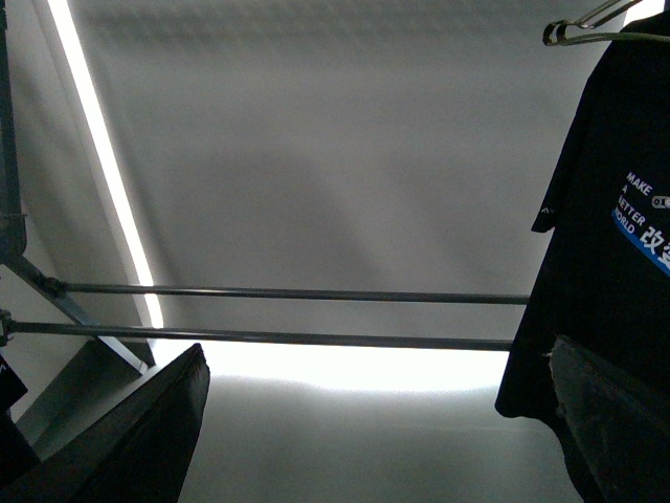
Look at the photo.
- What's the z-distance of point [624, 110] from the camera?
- 0.598 meters
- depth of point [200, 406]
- 0.094 meters
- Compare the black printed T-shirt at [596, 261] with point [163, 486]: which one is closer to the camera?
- point [163, 486]
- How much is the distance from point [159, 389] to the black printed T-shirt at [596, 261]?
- 0.770 meters
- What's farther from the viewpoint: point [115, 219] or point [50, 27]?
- point [115, 219]
